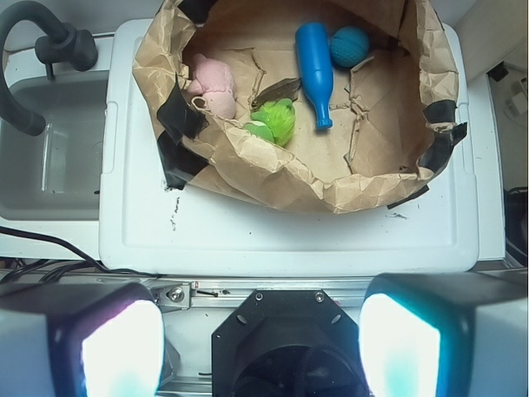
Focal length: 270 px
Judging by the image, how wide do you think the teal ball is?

4.0 centimetres.

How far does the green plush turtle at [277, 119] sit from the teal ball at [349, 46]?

10.8 centimetres.

